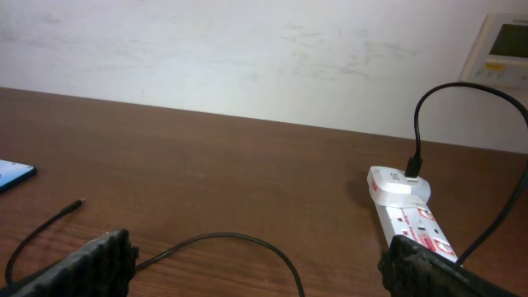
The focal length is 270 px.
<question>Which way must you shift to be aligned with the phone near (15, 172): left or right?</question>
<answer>left</answer>
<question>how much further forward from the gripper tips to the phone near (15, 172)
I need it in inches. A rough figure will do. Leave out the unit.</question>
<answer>10</answer>
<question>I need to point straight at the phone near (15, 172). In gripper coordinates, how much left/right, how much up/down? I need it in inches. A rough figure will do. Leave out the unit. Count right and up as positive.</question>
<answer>(-14, -5)</answer>
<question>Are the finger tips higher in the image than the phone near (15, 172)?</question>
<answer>no</answer>
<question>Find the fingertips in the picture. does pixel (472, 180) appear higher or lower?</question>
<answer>higher</answer>
